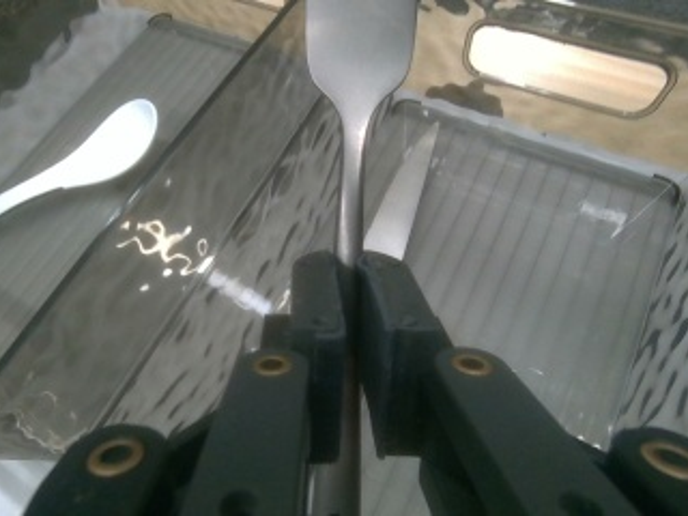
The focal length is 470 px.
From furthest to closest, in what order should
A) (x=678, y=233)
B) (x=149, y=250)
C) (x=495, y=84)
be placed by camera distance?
1. (x=495, y=84)
2. (x=678, y=233)
3. (x=149, y=250)

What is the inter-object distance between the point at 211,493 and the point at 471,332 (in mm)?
184

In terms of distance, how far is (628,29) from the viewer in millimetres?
194

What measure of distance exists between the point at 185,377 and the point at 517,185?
0.605 ft

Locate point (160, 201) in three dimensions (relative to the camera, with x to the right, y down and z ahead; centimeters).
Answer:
(-7.3, -2.2, 17.9)

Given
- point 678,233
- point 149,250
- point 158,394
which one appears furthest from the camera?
point 678,233

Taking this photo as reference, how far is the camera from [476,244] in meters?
0.233

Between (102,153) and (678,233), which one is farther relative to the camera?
(102,153)

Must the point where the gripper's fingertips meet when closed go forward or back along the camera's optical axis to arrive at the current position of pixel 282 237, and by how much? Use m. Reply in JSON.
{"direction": "forward", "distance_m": 0.086}

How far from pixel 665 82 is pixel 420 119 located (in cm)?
11.0

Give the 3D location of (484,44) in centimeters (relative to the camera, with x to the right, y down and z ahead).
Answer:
(6.6, -10.2, 22.7)

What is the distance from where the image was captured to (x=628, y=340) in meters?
0.210

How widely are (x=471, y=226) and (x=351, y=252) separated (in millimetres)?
158

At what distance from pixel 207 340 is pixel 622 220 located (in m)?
0.201

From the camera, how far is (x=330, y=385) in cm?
7.2

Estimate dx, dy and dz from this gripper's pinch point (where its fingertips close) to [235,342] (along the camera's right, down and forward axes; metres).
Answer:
(-0.046, 0.030, 0.083)

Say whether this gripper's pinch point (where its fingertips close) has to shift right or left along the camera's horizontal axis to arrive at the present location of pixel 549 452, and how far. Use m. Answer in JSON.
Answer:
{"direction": "right", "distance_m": 0.023}

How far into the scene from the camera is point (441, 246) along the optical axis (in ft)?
0.767

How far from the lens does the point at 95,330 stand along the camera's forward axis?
0.174 metres

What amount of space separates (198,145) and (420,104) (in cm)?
13.9

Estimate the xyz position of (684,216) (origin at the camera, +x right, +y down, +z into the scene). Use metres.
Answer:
(0.154, -0.019, 0.225)

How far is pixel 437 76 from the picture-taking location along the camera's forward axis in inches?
10.11

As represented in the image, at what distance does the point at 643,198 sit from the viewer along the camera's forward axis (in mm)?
240

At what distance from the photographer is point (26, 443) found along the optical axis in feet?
0.539

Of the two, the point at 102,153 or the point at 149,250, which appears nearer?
the point at 149,250

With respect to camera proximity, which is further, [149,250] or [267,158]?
[267,158]

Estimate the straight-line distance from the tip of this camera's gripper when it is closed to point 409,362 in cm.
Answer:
4.2
